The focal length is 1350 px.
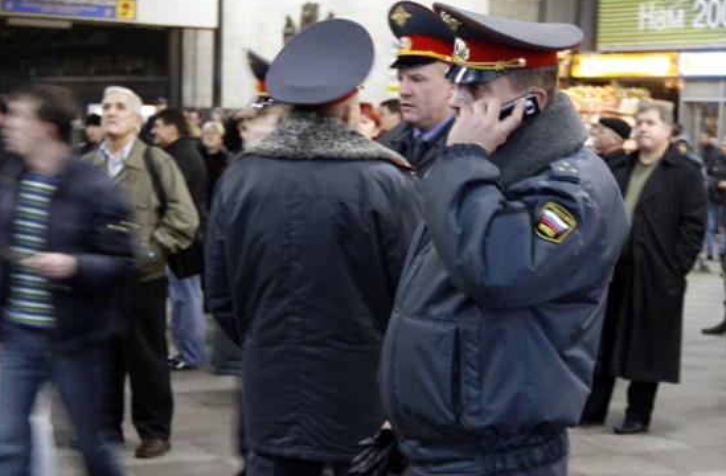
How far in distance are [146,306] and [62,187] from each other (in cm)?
216

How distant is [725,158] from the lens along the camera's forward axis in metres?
18.8

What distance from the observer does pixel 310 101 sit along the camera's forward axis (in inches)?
166

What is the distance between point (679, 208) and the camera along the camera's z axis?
8009mm

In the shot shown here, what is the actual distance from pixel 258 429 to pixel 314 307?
0.43 m

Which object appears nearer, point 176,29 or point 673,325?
point 673,325

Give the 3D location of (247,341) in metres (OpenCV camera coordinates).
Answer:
(-0.37, 0.33, 4.31)

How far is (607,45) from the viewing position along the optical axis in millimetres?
24130

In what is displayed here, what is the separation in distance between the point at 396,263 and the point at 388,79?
2190 centimetres

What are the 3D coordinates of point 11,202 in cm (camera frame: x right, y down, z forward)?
(-130, -13, 501)

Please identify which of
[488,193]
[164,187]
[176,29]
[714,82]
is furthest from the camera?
[176,29]

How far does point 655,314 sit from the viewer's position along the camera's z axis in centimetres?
804

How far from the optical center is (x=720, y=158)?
62.2 ft

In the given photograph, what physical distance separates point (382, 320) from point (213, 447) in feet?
10.9

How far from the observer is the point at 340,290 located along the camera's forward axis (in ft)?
13.7

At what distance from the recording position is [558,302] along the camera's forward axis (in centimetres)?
311

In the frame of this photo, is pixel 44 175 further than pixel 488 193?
Yes

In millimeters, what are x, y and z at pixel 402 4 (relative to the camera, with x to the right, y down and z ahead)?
(167, -984, 5717)

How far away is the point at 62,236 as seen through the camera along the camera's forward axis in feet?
16.2

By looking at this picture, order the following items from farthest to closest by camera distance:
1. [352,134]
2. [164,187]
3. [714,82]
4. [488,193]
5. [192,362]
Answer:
[714,82] → [192,362] → [164,187] → [352,134] → [488,193]

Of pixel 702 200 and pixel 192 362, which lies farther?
pixel 192 362

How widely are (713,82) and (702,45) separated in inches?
25.1

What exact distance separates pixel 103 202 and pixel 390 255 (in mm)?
1292
